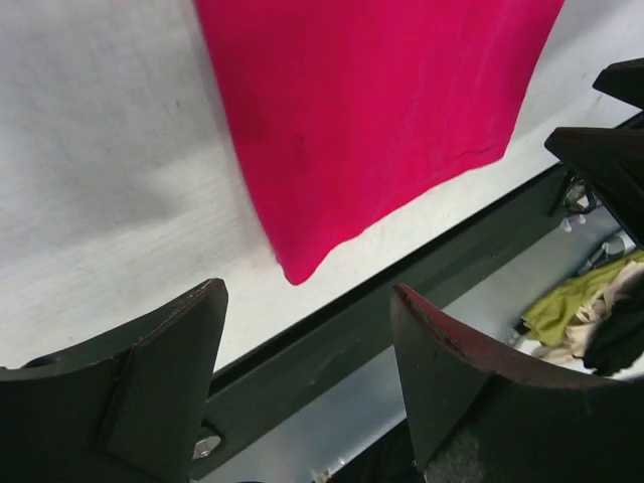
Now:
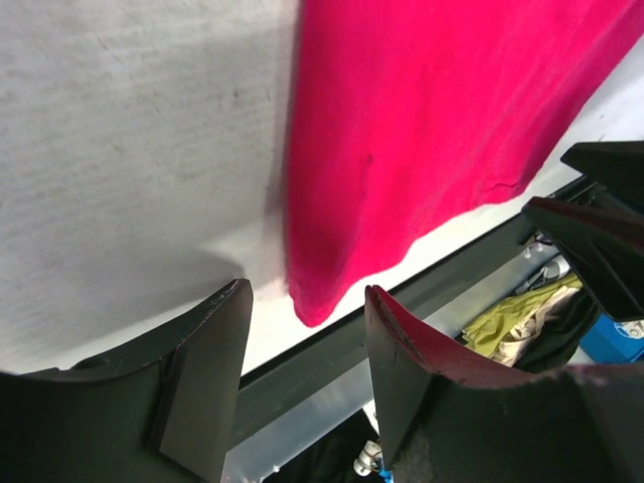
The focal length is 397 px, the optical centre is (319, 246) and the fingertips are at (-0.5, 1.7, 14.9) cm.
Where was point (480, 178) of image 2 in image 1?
[437, 148]
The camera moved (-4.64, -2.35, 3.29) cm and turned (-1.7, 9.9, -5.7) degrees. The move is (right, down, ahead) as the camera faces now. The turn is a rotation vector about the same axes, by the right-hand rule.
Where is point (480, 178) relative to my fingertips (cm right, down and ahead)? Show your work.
In image 1: (437, 148)
Lens distortion: small
Without the rotation = (437, 148) rotated by (1.7, -9.9, 5.7) degrees = (375, 148)
Shift in x = 375 - 480 = -105 px
Pixels from centre = 375 - 319 = 56 px
Depth = (focal length × move right - pixels from centre × move ahead) / shift = (397 × (-4.64) - 56 × 3.29) / (-105) = (-1842.08 - 184.24) / (-105) = -2026.32 / (-105) = 19.3 cm
Right of the camera = (x - centre x) × depth / focal length = (480 - 319) × 19.3 / 397 = 7.8 cm
Down from the camera = (y - centre y) × depth / focal length = (178 - 246) × 19.3 / 397 = -3.3 cm
From the fingertips = (right, down, depth) - fingertips = (7.8, -3.3, 19.3) - (-0.5, 1.7, 14.9) = (8.3, -5.0, 4.4) cm
Would closing now pinch that exact spot? no
